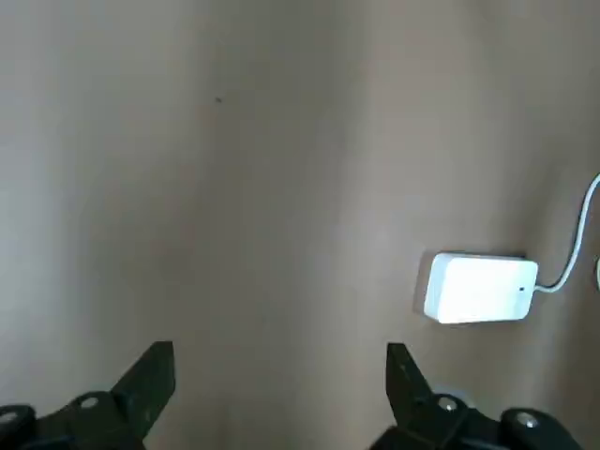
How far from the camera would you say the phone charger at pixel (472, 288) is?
Roughly 46.8 centimeters from the viewpoint.
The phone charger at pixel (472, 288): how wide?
9.0 centimeters wide.
